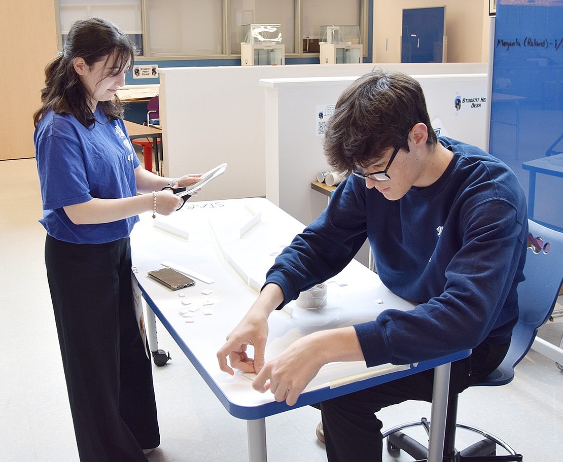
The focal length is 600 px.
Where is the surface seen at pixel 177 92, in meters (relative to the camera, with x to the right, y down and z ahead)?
(-0.71, -0.95, 4.12)

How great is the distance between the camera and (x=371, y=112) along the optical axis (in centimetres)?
125

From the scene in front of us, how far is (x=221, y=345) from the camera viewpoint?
4.45 ft

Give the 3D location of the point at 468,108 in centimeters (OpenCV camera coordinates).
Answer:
(117, -76, 377)

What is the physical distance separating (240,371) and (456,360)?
0.50 metres

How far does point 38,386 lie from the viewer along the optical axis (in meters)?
2.55

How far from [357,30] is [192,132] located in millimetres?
6171

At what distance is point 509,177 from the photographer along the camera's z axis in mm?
1308

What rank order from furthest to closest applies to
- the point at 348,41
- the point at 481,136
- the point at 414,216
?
the point at 348,41 → the point at 481,136 → the point at 414,216

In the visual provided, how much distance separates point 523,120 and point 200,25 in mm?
7067

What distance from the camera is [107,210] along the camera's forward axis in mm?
1591

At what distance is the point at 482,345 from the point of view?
152cm

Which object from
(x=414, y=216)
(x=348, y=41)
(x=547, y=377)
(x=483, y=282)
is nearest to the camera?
(x=483, y=282)

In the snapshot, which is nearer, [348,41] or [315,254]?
[315,254]

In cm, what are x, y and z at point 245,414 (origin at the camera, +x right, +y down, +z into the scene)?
(-7, 34, 111)

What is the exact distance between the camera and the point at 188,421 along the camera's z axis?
229 cm

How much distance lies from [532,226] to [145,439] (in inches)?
56.8

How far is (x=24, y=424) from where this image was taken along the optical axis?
2.28 m

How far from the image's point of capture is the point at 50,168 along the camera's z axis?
1536 mm

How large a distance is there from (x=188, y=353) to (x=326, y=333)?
0.35 meters

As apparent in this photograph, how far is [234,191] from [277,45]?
343 cm

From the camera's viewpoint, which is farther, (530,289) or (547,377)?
(547,377)

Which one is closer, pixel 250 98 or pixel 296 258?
pixel 296 258
